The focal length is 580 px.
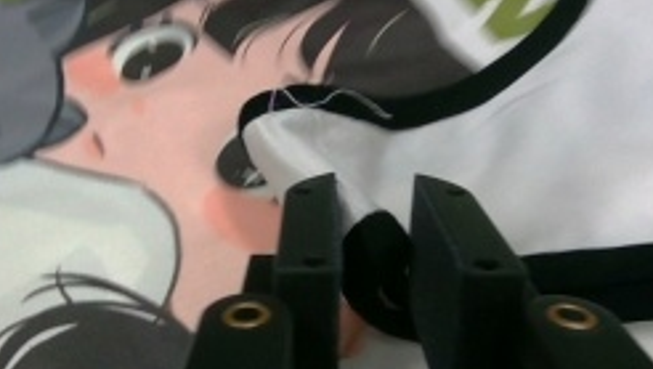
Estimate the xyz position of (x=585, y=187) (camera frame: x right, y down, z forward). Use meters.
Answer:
(0.063, 0.001, 0.140)

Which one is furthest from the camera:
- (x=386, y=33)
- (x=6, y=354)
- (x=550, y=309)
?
(x=386, y=33)

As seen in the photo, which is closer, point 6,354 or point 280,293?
point 280,293

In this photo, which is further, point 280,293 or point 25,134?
point 25,134

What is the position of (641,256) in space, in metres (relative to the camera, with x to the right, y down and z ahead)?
(0.070, 0.016, 0.128)

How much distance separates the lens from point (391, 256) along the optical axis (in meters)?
0.095

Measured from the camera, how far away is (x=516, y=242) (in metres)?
0.125

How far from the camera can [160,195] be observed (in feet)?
0.435

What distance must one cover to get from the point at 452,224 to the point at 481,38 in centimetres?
9.6

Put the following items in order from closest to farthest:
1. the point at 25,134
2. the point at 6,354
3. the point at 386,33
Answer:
1. the point at 6,354
2. the point at 25,134
3. the point at 386,33

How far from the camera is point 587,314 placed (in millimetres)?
69

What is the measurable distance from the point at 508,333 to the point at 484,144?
79mm

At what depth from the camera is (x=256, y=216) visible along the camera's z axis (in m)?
0.130

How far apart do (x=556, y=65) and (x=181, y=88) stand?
0.333 feet

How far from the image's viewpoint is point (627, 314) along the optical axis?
0.359 feet

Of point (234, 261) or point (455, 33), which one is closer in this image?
point (234, 261)

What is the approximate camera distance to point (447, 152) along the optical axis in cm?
14.3

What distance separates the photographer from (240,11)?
164 mm

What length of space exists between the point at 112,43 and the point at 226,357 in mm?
120

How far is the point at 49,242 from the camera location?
0.411 feet

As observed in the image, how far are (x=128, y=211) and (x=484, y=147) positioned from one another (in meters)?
0.086

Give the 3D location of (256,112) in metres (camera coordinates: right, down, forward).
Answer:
(-0.018, -0.018, 0.145)
